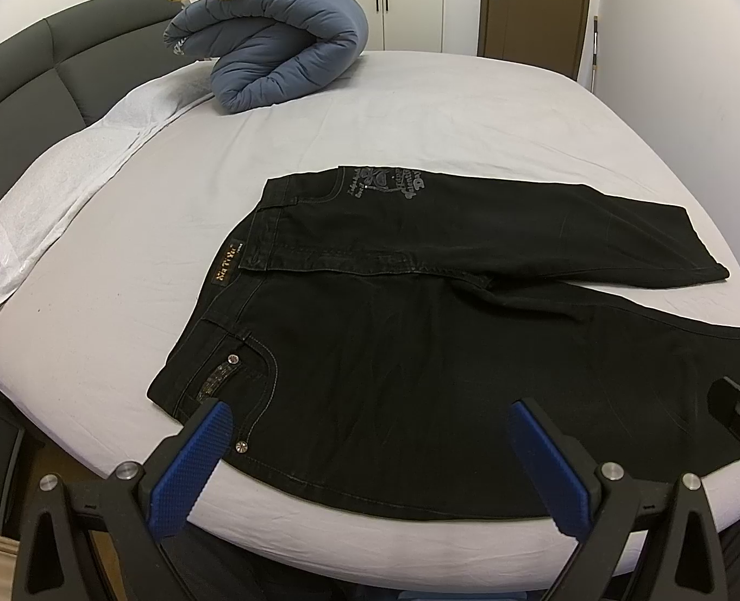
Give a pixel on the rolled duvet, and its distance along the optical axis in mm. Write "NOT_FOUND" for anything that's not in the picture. (x=281, y=52), 946 mm
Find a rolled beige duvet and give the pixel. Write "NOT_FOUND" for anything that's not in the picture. NOT_FOUND
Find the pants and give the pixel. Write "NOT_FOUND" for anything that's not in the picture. (x=422, y=361)
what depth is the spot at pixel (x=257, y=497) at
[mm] 281 mm.
